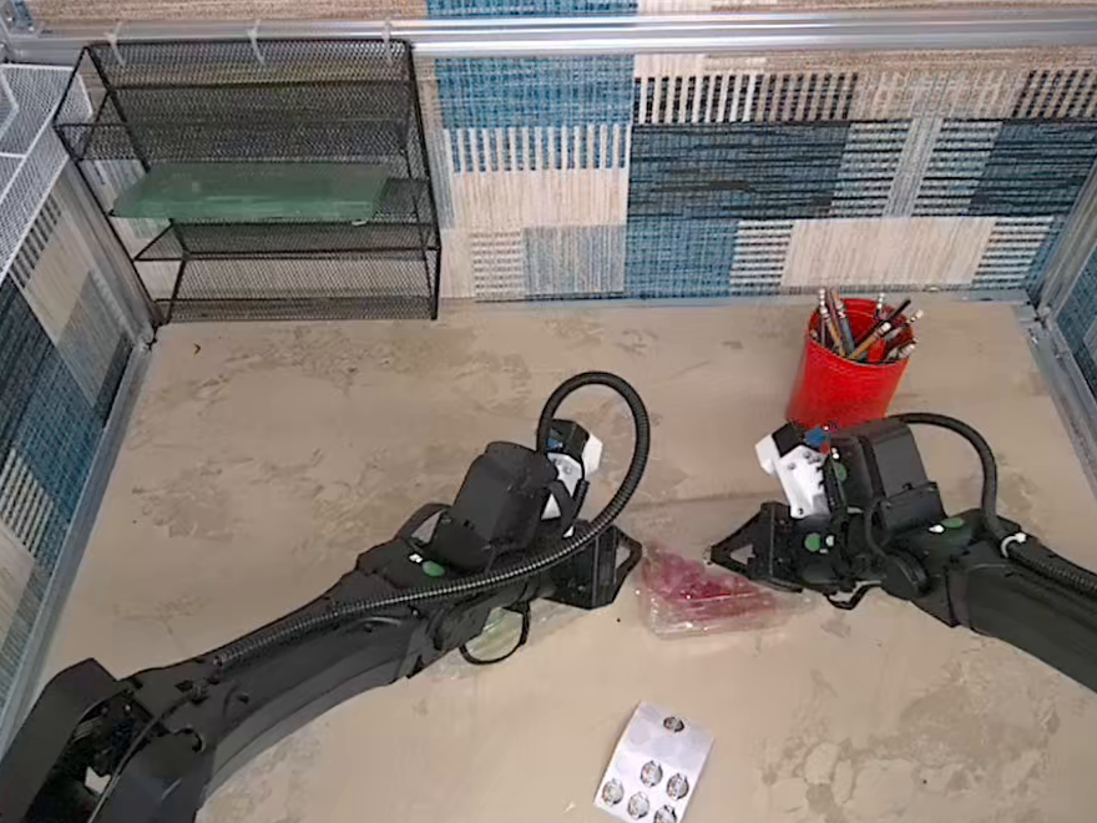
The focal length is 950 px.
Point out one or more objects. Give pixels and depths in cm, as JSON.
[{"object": "pencils in red cup", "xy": [890, 337], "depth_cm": 98.5}, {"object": "black wire mesh shelf", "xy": [277, 183], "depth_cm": 100.8}, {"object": "green mat on shelf", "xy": [177, 192], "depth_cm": 99.3}]
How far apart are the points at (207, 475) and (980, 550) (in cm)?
81.5
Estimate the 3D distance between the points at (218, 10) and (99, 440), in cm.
54.3
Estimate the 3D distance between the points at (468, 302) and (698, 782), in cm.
67.8
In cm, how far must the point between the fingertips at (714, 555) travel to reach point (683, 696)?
14.1
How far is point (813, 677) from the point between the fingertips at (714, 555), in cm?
16.2
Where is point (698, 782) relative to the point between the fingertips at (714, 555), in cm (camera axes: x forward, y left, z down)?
-5.0, 2.2, 19.2
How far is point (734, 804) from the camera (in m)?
0.837
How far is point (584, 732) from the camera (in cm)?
88.2
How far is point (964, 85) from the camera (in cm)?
104.2
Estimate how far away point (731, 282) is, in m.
1.265
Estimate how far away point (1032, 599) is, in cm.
58.1
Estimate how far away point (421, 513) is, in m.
0.684
